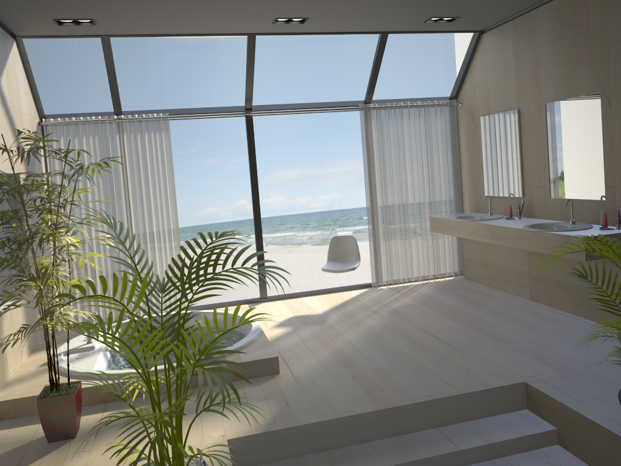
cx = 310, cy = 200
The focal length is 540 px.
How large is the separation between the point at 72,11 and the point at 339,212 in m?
12.7

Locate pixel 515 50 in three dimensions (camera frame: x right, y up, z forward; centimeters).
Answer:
(201, 147, 525)

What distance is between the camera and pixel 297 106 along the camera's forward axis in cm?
596

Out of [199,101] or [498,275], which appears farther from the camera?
[199,101]

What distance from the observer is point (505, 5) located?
4.87 metres

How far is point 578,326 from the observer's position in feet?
14.0

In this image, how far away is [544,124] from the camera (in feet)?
16.2

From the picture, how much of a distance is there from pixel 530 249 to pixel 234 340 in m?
2.59

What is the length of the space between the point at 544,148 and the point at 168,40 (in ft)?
42.1

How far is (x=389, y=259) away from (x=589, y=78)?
2.82 meters

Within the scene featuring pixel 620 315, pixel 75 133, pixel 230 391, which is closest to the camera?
pixel 620 315

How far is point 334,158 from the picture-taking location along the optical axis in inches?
643

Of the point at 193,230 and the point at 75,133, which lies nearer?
the point at 75,133

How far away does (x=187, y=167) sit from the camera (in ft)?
51.4

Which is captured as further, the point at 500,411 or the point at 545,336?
the point at 545,336

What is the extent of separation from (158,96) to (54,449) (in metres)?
13.5

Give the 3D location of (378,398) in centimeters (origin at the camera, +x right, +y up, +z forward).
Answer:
(41, -119, 324)

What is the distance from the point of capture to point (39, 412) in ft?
9.66

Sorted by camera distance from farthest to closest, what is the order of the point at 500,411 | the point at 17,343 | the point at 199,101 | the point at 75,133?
the point at 199,101, the point at 75,133, the point at 17,343, the point at 500,411

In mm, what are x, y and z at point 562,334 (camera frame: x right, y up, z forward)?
(1933, -1026, 4119)

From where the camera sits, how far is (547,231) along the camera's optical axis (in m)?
4.25

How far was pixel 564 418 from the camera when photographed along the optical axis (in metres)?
2.99

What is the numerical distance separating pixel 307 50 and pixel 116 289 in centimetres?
1502
